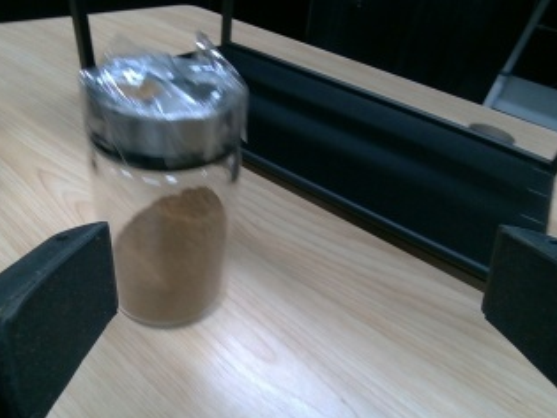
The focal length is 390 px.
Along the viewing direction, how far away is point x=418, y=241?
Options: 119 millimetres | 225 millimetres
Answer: 225 millimetres
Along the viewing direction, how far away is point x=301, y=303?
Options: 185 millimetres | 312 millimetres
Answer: 185 millimetres
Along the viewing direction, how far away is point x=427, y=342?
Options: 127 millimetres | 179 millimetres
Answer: 179 millimetres
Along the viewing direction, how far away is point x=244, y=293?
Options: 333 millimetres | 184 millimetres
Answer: 184 millimetres
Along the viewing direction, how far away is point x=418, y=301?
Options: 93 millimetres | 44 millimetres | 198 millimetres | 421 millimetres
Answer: 198 millimetres
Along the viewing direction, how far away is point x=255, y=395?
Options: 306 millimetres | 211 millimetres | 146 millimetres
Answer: 146 millimetres
